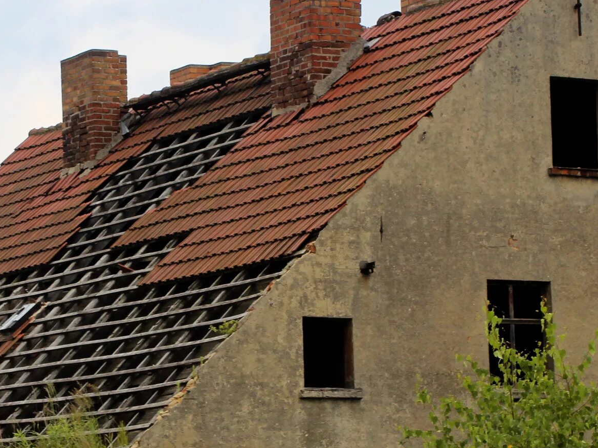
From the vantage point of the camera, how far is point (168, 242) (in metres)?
20.3

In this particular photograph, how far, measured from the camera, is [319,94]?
69.1 feet

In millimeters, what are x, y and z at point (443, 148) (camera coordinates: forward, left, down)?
(18417, -1529, -807)

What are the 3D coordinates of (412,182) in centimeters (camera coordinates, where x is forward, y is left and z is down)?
(1815, -118, -44)

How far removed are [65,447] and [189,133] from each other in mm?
7657

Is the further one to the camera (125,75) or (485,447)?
(125,75)

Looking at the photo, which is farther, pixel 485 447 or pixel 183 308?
pixel 183 308

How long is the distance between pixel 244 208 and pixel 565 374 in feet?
21.8

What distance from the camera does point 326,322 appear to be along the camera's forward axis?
58.6 feet

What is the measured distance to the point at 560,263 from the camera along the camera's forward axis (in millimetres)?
19043

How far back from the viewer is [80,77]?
25.6 m

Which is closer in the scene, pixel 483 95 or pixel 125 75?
pixel 483 95

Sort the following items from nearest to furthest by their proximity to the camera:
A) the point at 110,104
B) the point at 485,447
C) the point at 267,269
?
1. the point at 485,447
2. the point at 267,269
3. the point at 110,104

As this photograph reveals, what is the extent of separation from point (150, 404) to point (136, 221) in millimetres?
5215

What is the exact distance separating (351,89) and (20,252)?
5.92 m

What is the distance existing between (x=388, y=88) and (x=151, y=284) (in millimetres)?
3517

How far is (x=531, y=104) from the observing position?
1913 centimetres

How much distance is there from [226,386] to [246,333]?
0.57 m

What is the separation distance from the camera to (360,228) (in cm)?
1772

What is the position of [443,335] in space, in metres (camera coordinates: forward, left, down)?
(18.21, -1.51, 1.18)

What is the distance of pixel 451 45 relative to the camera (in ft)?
63.8

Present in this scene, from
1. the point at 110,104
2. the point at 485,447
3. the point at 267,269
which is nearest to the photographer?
the point at 485,447

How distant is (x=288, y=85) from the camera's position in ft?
70.0
